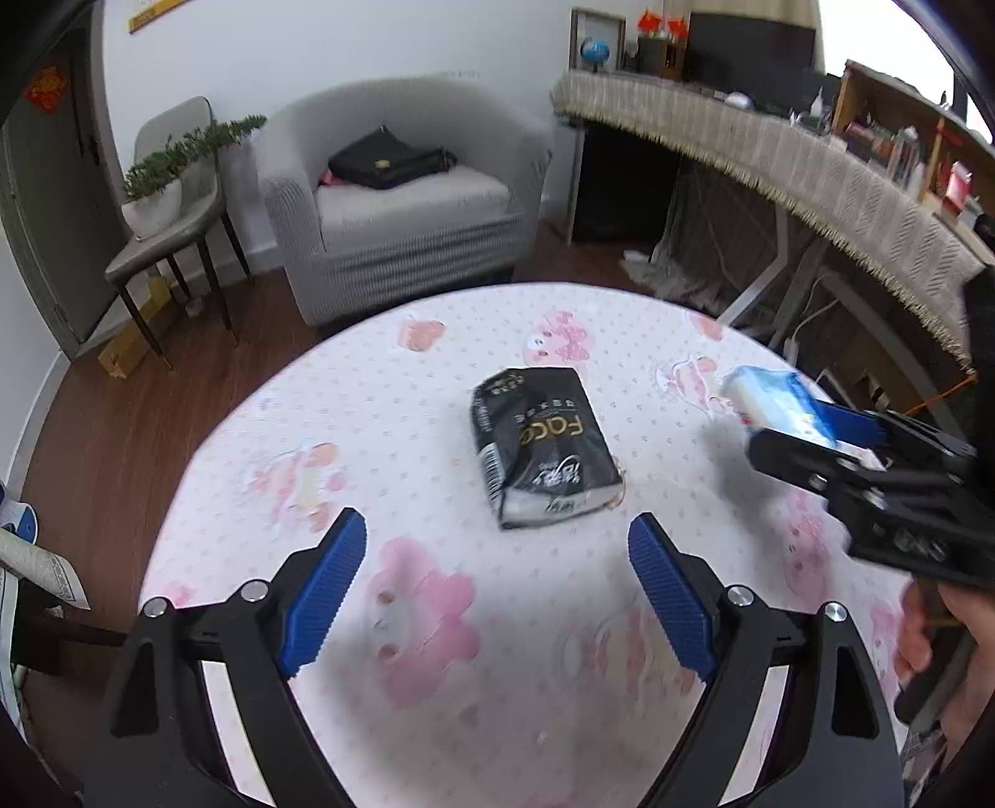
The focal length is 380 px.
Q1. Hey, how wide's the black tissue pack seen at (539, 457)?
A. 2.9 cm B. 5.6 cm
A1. B.

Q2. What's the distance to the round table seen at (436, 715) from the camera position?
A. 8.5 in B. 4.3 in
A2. B.

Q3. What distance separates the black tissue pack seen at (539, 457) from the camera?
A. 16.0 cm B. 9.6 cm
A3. A.

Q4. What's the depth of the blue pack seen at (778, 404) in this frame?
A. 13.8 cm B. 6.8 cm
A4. A.

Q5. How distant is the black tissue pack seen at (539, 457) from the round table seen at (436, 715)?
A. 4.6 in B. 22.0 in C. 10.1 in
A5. A.

